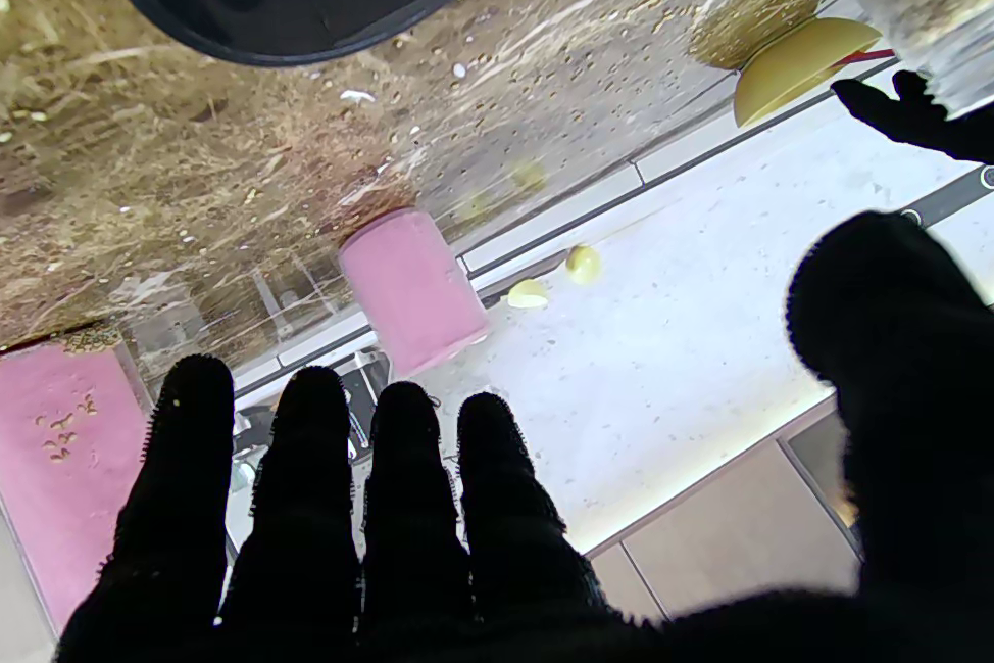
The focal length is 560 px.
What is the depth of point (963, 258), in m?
0.66
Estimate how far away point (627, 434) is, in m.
0.65
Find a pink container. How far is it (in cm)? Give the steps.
Pixel: (413, 291)
Opposite edges: (375, 220), (449, 358)
Size in pixels = sqrt((449 - 375)^2 + (358 - 220)^2) = 157 px
Actual size: about 8.0 cm
Depth = focal length * actual size / size in pixels = 560 * 8.0 / 157 = 28.5 cm
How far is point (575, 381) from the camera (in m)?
0.66
